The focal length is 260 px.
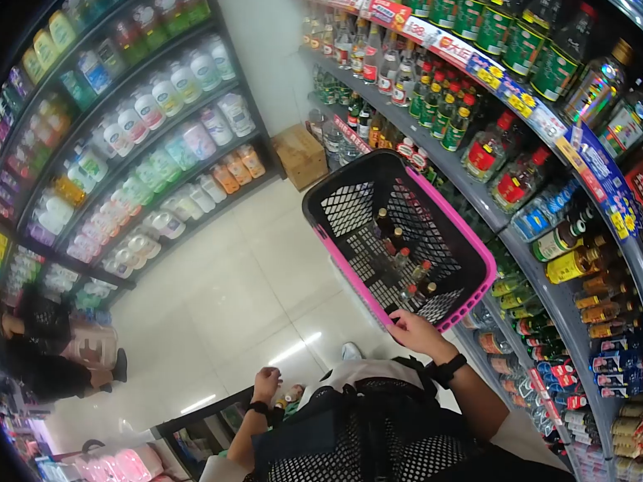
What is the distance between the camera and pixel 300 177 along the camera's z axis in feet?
4.66

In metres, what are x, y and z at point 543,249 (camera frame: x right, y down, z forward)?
(0.565, 0.018, 0.474)

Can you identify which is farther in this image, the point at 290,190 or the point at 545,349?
the point at 290,190

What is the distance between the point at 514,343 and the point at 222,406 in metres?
1.22

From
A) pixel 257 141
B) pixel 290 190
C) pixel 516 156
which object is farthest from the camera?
pixel 290 190

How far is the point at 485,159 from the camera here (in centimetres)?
53.9

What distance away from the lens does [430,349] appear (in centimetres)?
41.4

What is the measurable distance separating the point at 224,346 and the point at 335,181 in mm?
1095

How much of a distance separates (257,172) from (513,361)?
167.6cm

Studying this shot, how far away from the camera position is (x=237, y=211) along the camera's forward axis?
59.84 inches

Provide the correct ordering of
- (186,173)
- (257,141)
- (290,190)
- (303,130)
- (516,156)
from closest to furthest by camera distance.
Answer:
(516,156), (186,173), (257,141), (303,130), (290,190)

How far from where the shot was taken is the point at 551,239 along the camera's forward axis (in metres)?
0.45

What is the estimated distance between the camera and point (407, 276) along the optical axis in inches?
41.71

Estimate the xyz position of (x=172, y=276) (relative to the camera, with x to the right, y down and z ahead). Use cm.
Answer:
(-96.8, 21.6, 143.8)

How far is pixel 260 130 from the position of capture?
120.7cm

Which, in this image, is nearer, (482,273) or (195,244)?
(482,273)

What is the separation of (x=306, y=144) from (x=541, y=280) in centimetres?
130.0

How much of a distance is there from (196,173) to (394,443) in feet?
4.59

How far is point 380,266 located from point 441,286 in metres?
0.28

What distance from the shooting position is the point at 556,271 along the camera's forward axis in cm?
46.3

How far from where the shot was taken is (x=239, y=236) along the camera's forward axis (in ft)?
4.74

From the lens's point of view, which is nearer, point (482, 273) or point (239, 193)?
point (482, 273)

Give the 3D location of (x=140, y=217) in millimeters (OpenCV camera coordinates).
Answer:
(-1048, -140, 1200)
